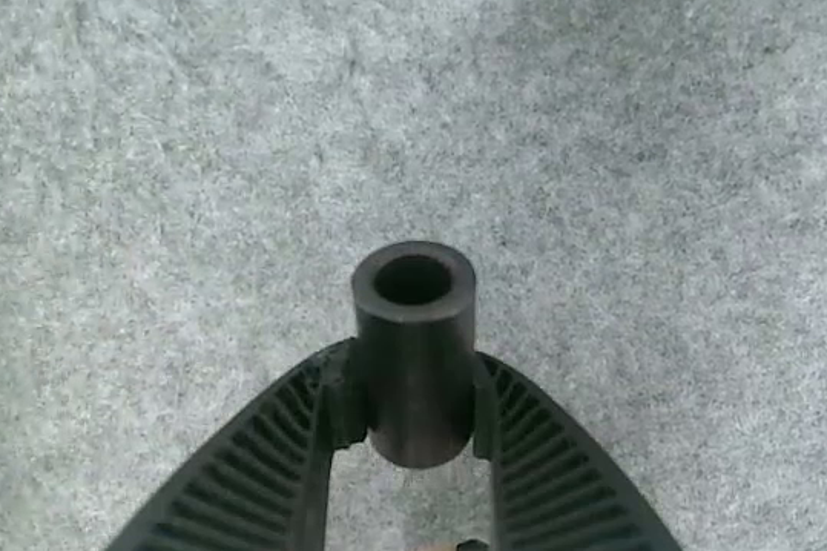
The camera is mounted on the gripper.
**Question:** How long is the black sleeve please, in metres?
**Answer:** 0.044

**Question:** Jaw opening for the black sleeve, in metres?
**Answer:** 0.020

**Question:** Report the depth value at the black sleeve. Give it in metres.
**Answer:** 0.113

